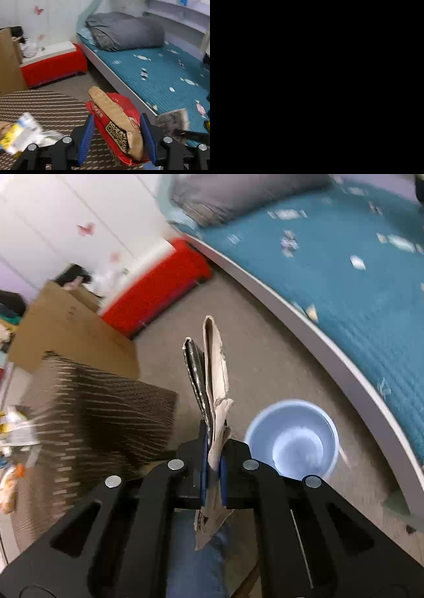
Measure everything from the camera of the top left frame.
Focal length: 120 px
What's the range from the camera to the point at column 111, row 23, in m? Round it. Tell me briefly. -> 1.18 metres, roughly.
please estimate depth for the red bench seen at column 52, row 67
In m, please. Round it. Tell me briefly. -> Somewhere near 1.27 metres.
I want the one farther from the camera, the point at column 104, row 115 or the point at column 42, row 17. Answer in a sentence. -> That's the point at column 42, row 17.
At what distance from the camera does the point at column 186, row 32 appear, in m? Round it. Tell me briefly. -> About 1.26 metres.
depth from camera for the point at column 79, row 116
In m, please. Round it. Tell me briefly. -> Roughly 0.27 metres from the viewpoint.
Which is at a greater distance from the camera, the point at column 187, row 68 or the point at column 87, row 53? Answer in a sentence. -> I think the point at column 87, row 53.
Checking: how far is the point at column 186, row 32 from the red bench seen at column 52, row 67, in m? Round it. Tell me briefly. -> 1.77 metres or so.
